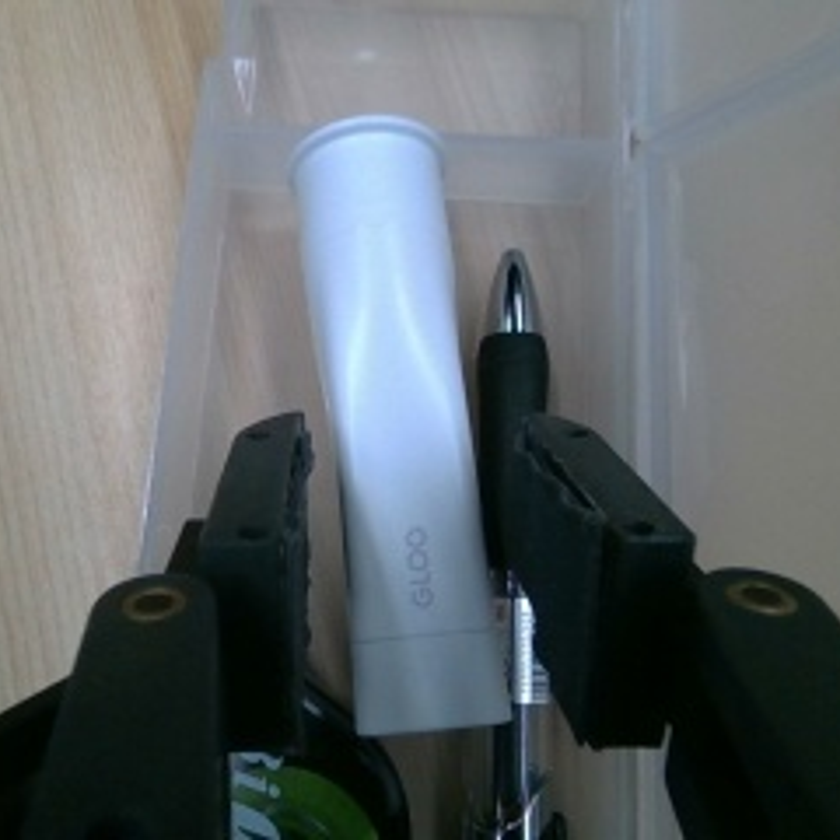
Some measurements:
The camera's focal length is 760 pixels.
object length the glue stick located at (397, 435) ... 9 centimetres
the glue stick located at (397, 435) depth ... 10 centimetres
